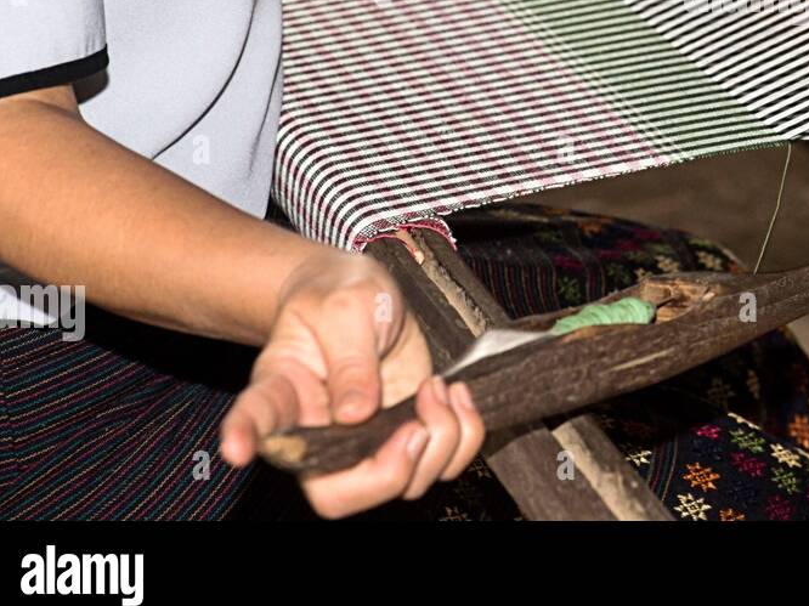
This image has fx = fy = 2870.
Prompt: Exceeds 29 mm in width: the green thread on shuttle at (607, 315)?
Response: no

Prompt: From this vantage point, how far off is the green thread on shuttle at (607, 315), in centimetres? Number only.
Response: 185.3

